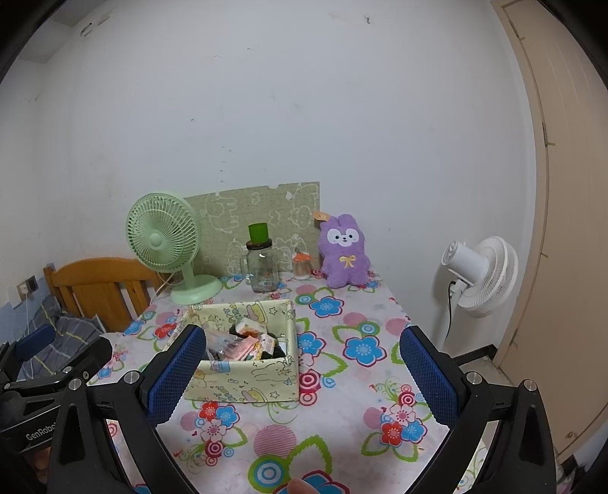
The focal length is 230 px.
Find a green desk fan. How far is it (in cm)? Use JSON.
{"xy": [163, 239], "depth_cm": 49.3}
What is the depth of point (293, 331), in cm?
33.8
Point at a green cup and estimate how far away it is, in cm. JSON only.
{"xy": [258, 232], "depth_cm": 59.9}
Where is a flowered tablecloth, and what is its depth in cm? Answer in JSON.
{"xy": [365, 384], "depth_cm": 32.2}
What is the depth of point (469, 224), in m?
0.740
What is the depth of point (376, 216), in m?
0.726
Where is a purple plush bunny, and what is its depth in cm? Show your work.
Position in the image: (343, 250)
Edges: (321, 254), (364, 248)
Apparent span = sqrt((364 - 321)^2 + (254 - 248)^2) = 43 px
True span ≈ 12.2 cm
Depth = focal length * true span / apparent span = 230 * 12.2 / 43 = 65.3 cm
